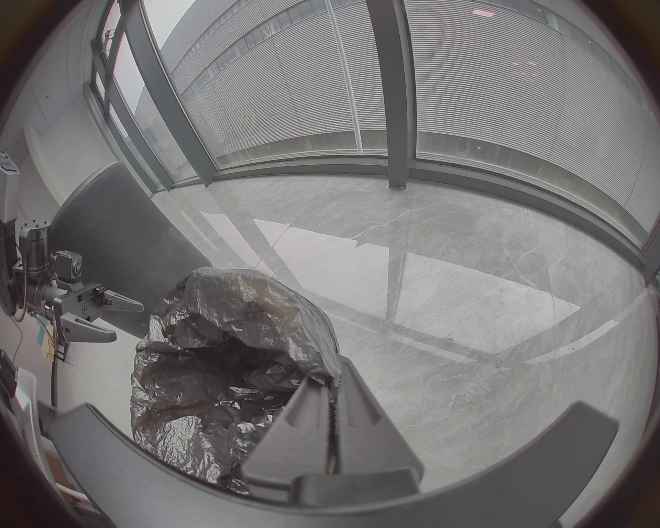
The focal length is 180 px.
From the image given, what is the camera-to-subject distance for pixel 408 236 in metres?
0.442

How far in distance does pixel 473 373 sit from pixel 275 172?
3.672ft

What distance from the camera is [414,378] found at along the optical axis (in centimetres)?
26.5

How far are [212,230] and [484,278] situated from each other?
1004mm

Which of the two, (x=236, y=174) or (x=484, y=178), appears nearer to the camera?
(x=484, y=178)

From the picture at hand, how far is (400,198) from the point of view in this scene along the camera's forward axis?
539 mm

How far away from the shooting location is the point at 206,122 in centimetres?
86.1

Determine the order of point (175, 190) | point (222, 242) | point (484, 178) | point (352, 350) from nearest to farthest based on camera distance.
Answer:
point (352, 350)
point (484, 178)
point (222, 242)
point (175, 190)

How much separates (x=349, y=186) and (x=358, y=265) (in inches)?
14.57

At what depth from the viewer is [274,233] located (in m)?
0.591

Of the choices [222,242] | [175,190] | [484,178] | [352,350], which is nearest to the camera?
[352,350]

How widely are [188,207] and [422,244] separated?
1.508m

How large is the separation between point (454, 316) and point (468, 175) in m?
0.486

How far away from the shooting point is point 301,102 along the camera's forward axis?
59.7 cm

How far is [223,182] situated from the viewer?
3.770 feet

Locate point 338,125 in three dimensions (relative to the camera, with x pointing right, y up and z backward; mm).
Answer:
(34, 578, -630)

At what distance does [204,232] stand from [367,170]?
799 millimetres

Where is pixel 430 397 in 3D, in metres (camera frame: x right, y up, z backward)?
(0.173, -0.229, -0.237)

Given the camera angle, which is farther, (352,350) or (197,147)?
(197,147)

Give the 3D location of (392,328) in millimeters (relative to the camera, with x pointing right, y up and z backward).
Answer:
(122, -125, -328)

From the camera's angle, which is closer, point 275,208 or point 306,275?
point 306,275

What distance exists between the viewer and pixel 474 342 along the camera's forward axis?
265mm

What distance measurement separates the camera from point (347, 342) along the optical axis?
33.4cm
